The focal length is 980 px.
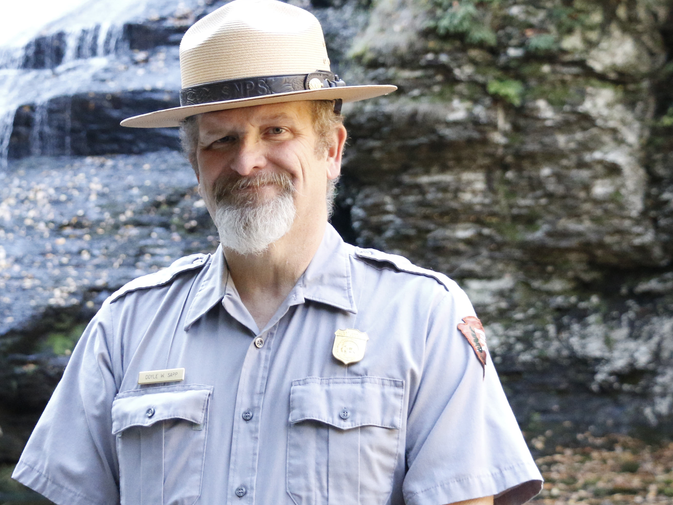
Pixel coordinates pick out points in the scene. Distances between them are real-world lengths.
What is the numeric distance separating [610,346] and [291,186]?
1004cm

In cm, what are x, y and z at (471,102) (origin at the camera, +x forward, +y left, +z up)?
(1070, -144, 161)

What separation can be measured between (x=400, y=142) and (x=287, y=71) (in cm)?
912

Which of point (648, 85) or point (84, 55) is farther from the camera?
point (84, 55)

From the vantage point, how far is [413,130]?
423 inches

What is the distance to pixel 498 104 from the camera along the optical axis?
10.7 metres

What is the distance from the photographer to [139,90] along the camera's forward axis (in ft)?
42.8

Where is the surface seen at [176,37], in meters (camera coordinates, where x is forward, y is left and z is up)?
(14.04, 2.31, 3.09)

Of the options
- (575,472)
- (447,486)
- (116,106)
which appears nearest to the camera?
(447,486)

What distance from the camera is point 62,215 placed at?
39.0 feet

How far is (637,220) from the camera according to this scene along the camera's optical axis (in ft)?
36.6

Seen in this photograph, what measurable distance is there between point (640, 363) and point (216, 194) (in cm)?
1012

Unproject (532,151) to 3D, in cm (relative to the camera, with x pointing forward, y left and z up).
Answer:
(1085, -211, 110)

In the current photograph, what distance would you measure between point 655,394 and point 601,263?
1.56 meters

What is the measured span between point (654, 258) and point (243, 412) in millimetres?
10296

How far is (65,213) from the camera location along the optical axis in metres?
11.9

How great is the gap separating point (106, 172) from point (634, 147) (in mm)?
6523

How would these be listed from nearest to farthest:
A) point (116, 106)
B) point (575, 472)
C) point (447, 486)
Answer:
point (447, 486), point (575, 472), point (116, 106)

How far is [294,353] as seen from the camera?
5.64ft

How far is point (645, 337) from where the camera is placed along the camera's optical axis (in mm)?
11306

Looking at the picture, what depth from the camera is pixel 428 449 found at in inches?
63.2

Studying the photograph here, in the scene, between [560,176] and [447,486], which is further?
[560,176]

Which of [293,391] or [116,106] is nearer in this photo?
[293,391]
